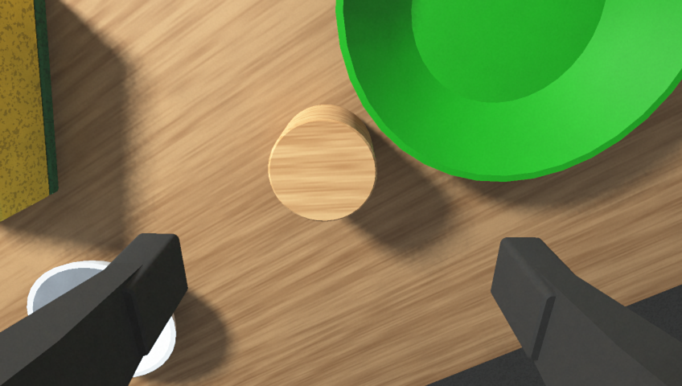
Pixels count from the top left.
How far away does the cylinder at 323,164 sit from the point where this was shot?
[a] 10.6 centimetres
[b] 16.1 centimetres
b
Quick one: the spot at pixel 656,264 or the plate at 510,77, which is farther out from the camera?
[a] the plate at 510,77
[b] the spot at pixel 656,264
b
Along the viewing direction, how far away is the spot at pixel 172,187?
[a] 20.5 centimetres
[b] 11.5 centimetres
a
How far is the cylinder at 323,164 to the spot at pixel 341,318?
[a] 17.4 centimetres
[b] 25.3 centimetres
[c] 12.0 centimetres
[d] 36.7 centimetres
c
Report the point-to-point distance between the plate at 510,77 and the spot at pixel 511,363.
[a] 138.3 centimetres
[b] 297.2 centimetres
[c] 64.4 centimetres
a
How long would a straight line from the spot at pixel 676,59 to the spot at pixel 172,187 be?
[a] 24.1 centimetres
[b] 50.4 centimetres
a
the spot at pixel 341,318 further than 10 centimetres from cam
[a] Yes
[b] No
a
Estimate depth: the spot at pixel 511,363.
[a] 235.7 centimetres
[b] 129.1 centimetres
b
